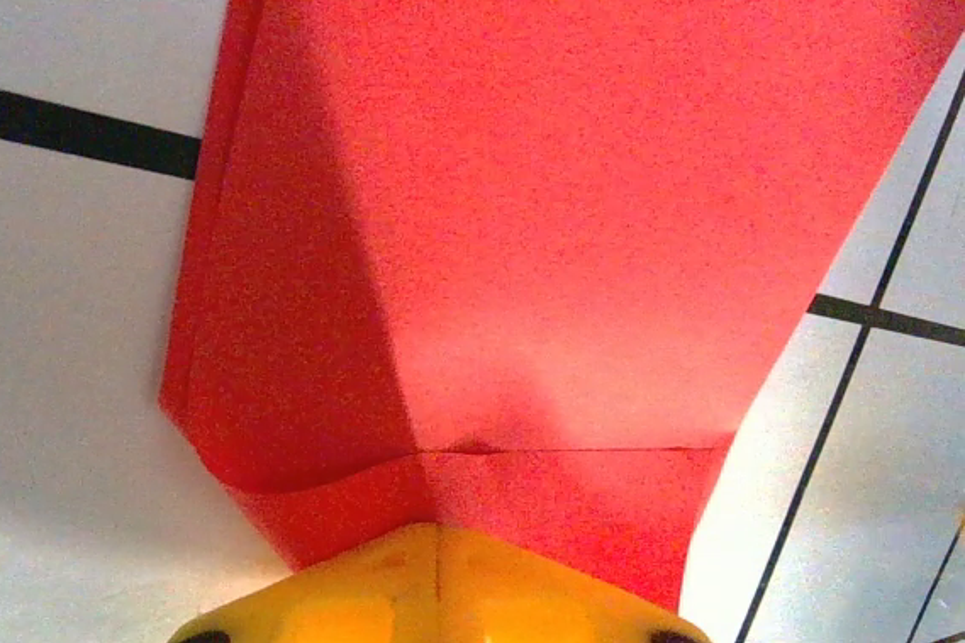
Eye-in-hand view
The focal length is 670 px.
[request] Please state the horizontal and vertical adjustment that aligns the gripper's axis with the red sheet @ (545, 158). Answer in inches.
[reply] 0.5 inches right, 2.1 inches up
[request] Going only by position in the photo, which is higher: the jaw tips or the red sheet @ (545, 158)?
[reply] the red sheet @ (545, 158)
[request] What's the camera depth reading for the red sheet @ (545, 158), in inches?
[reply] about 3.1 inches
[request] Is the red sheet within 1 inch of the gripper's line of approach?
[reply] no
